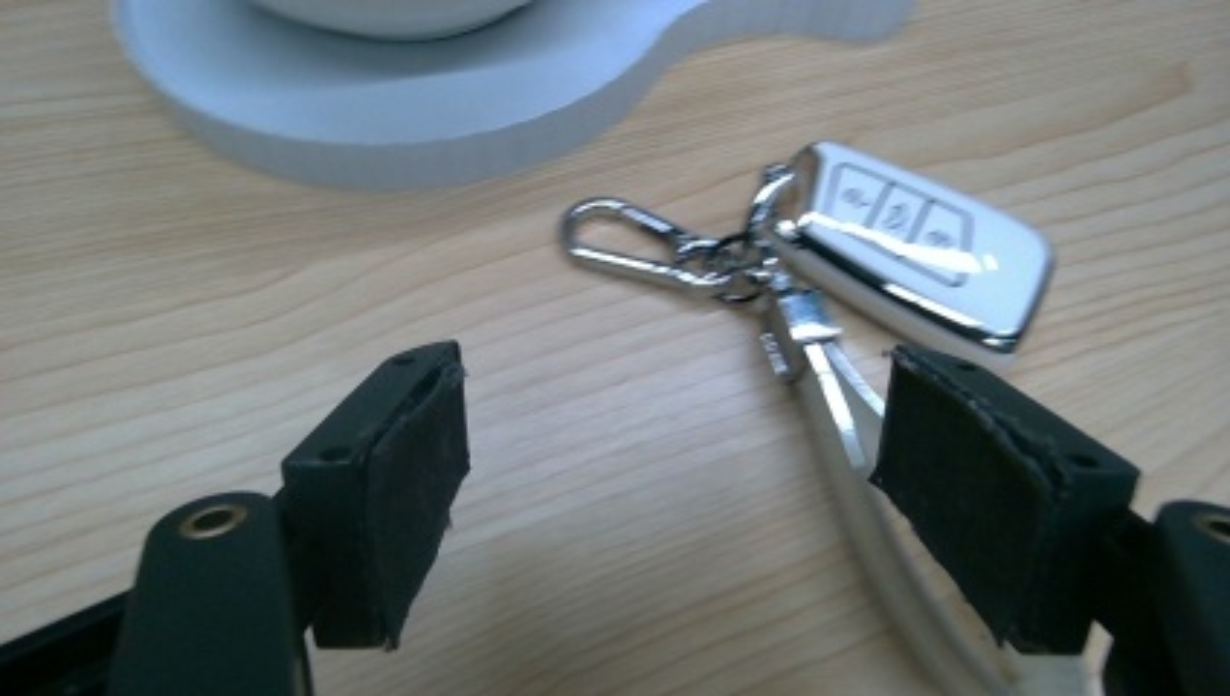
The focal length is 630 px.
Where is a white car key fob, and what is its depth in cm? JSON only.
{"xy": [912, 250], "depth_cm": 14.6}
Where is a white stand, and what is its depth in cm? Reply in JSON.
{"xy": [346, 111], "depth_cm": 16.2}
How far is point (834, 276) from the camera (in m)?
0.15
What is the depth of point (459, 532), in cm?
12.3
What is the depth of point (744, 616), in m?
0.12
